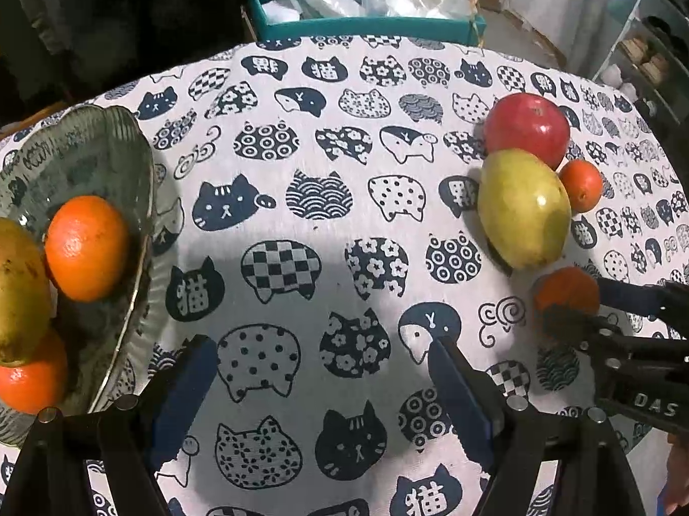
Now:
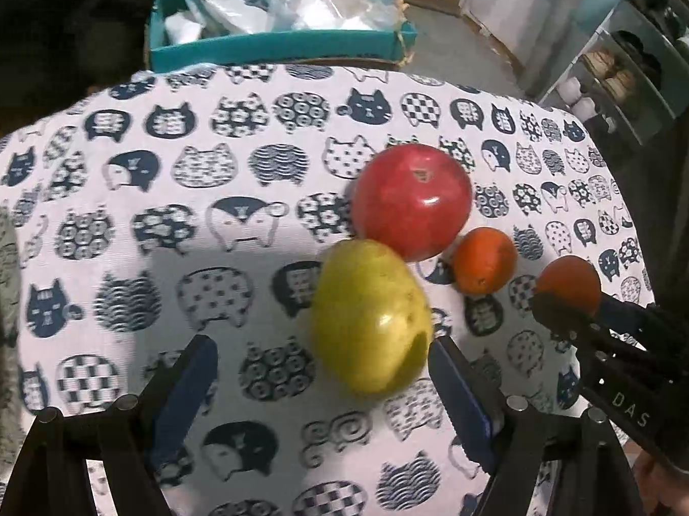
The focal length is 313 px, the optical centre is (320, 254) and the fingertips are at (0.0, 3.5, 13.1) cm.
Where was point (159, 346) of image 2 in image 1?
[353, 234]
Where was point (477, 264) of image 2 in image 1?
[578, 183]
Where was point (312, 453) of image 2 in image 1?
[487, 333]
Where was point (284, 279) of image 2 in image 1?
[446, 188]
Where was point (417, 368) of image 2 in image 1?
[561, 249]
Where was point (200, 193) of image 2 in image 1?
[367, 121]
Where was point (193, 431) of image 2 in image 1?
[388, 312]
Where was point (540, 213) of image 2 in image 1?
[607, 165]
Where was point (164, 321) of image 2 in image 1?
[356, 213]
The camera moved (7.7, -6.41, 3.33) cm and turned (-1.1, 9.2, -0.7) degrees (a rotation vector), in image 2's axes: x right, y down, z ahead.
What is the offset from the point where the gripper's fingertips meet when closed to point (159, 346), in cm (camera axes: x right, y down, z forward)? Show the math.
In image 1: (353, 234)
Lens distortion: too large to triangulate
Estimated depth ≈ 14.5 cm
Right of the camera ≈ -8.6 cm
Down from the camera ≈ 4.9 cm
Offset = (right, down, depth) − fingertips = (-8.6, 4.9, 14.5) − (0.0, 3.5, 13.1) = (-8.6, 1.4, 1.4) cm
If I closed now, would that point be between the fingertips? no
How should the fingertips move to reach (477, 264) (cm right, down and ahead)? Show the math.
In image 1: (578, 183)
Lens distortion: too large to triangulate
Estimated depth ≈ 17.7 cm
Right of the camera ≈ 9.7 cm
Down from the camera ≈ 0.6 cm
Offset = (right, down, depth) − fingertips = (9.7, 0.6, 17.7) − (0.0, 3.5, 13.1) = (9.7, -2.9, 4.6) cm
If I closed now, would that point be between the fingertips? no
